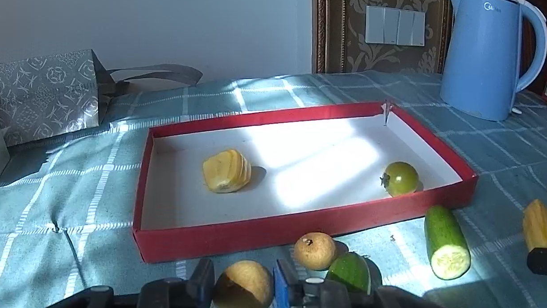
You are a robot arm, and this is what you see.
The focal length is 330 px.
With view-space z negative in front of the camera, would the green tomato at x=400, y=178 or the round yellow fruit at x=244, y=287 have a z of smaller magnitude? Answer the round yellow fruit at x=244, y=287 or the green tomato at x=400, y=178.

the round yellow fruit

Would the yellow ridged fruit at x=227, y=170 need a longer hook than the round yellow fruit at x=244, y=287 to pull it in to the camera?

yes

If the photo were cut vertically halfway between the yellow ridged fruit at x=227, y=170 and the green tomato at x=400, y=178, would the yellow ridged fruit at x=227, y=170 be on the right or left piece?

left

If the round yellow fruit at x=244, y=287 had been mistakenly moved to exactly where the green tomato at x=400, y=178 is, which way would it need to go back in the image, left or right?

left

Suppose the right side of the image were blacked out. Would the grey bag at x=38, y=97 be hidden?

no

